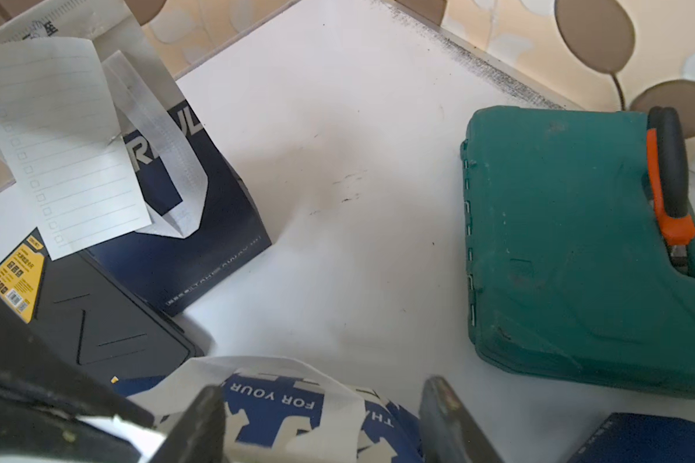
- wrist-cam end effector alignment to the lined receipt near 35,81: left: 6.6 in, then up: 1.4 in
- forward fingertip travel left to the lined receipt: 6.6 in
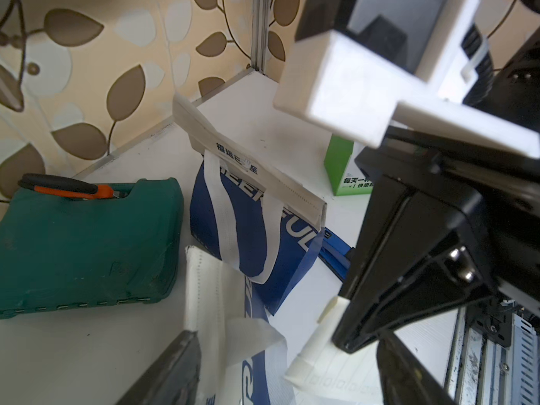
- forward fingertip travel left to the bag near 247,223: 8.7 in
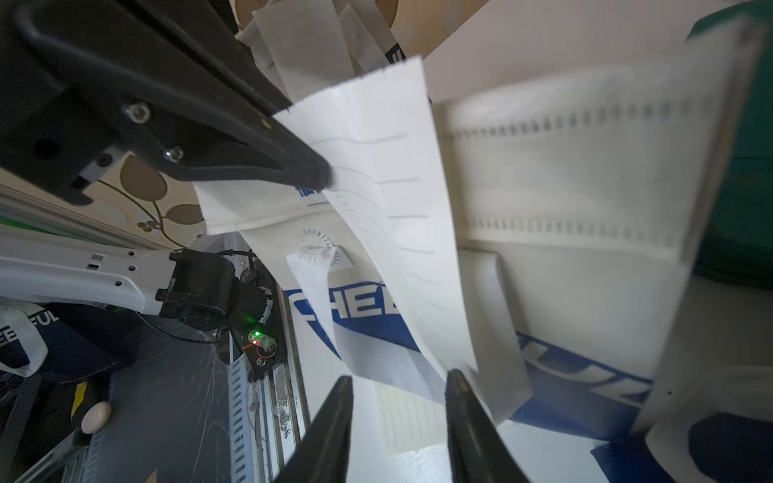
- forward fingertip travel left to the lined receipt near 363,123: 0.5 in
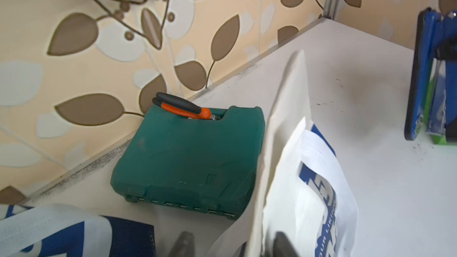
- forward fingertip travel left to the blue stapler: 8.3 in
